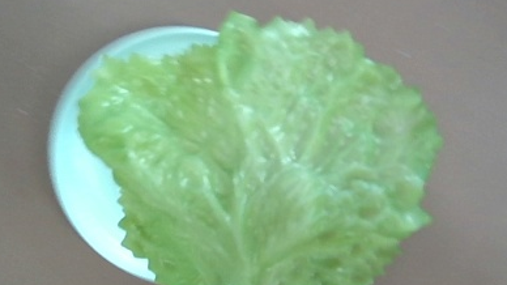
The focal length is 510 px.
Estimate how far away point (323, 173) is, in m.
0.151
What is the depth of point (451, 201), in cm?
43.5
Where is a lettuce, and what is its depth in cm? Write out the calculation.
Location: (269, 153)
Opposite edges: (124, 245), (434, 122)
Apparent span = sqrt((434 - 124)^2 + (245 - 122)^2) = 334 px
True span: about 10.4 cm
Depth = focal length * true span / apparent span = 510 * 10.4 / 334 = 15.9 cm
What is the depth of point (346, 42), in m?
0.159
